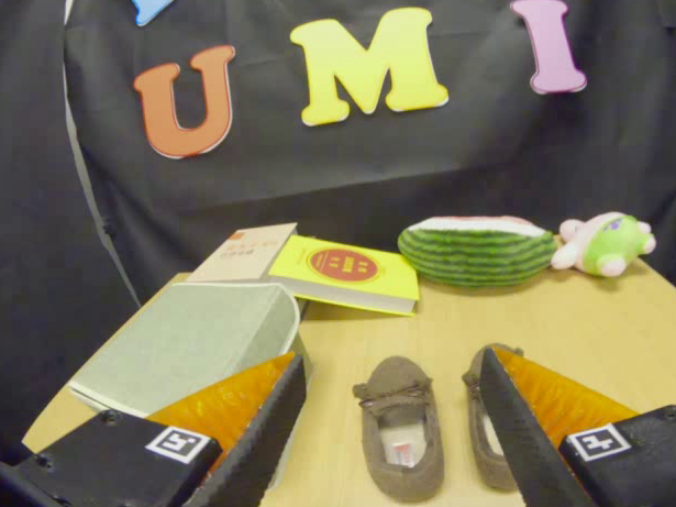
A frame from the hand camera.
Relative to the ribbed green watermelon toy at (472,252), the tan booklet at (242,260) is on the left in the image.
To place the small plush toy at (613,238) at the yellow book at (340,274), the robot would have to move it horizontally to the left in the image.
